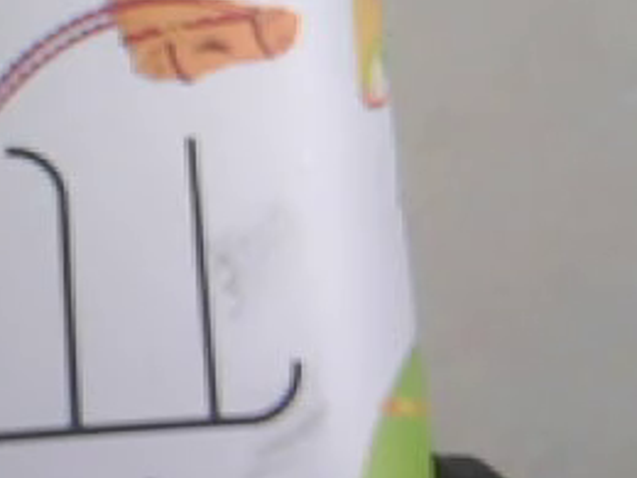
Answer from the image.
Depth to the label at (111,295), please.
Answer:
It's roughly 10.0 cm from the lens.
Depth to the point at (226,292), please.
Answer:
It's roughly 10.3 cm from the lens.
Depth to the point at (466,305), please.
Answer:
It's roughly 22.5 cm from the lens.
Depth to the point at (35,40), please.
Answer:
It's roughly 10.4 cm from the lens.
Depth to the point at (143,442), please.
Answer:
It's roughly 9.8 cm from the lens.
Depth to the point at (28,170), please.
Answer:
It's roughly 10.2 cm from the lens.
